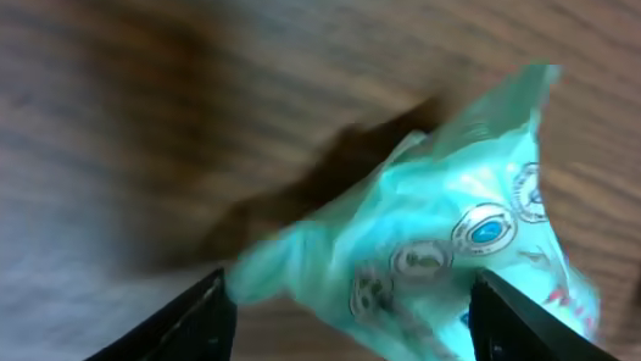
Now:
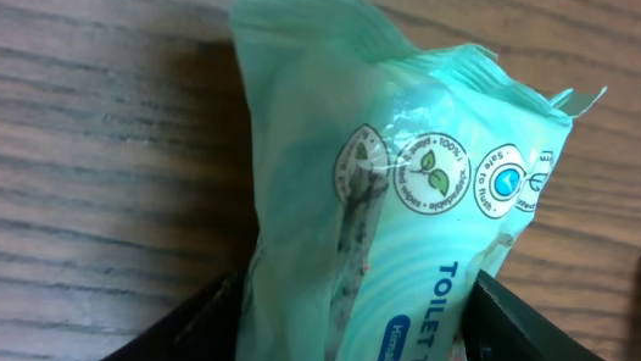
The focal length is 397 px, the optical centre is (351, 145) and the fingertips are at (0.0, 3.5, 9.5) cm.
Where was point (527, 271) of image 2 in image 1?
[589, 220]
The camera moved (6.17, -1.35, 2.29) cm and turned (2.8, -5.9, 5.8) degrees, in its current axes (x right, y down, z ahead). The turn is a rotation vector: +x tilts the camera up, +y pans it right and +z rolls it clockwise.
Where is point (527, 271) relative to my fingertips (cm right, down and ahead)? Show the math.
In image 1: (589, 220)
Lens distortion: small
Corrected for the turn = (589, 220) rotated by (-2.8, 5.9, -5.8) degrees = (659, 218)
Shift in x = 659 - 527 = 132 px
Pixels from centre = 659 - 351 = 308 px
Depth = (focal length * move right - pixels from centre * move ahead) / shift = (397 * 6.17 - 308 * 2.29) / 132 = (2449.49 - 705.32) / 132 = 1744.17 / 132 = 13.2 cm
Right of the camera = (x - centre x) * depth / focal length = (527 - 351) * 13.2 / 397 = 5.9 cm
Down from the camera = (y - centre y) * depth / focal length = (271 - 145) * 13.2 / 397 = 4.2 cm
Offset = (right, down, depth) - fingertips = (5.9, 4.2, 13.2) - (0.0, 3.5, 9.5) = (5.9, 0.7, 3.7) cm
Would the fingertips close on that exact spot? no
